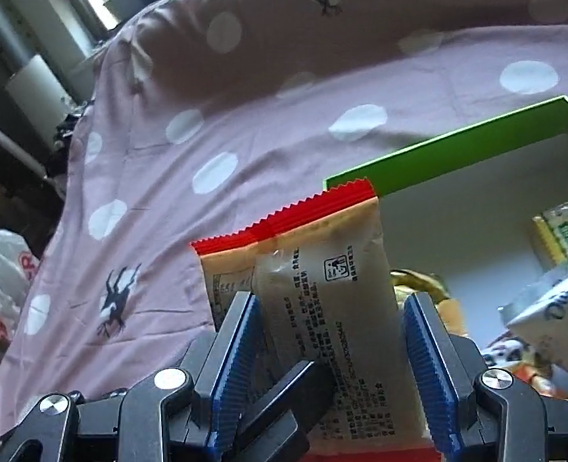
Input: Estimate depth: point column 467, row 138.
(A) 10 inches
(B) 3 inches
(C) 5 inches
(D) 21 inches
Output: (A)
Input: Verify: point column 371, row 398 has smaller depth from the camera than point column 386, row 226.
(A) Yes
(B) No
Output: (A)
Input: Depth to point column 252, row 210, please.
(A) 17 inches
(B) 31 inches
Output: (A)
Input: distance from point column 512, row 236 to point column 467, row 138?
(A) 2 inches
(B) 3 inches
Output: (B)
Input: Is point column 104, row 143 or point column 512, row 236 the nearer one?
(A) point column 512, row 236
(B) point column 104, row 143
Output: (A)
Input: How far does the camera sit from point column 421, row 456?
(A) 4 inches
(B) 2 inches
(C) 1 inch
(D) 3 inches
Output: (A)
